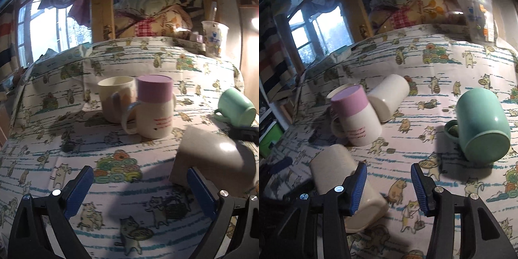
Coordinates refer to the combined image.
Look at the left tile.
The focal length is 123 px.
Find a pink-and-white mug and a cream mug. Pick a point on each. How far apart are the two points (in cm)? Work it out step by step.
Pink-and-white mug: pixel (155, 105), depth ≈ 19.6 cm
Cream mug: pixel (116, 98), depth ≈ 20.6 cm
Gap in the image plane ≈ 6.8 cm
Depth gap = 20.6 - 19.6 = 1.0 cm
Distance = sqrt(gap in the image plane^2 + depth gap^2) = sqrt(6.8^2 + 1.0^2) = 6.9 cm
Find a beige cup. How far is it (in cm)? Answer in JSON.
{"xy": [213, 161], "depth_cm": 10.4}
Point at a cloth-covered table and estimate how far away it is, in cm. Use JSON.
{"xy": [120, 155], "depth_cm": 20.2}
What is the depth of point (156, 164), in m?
0.18
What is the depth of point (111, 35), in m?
0.38
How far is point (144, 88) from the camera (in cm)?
18.5
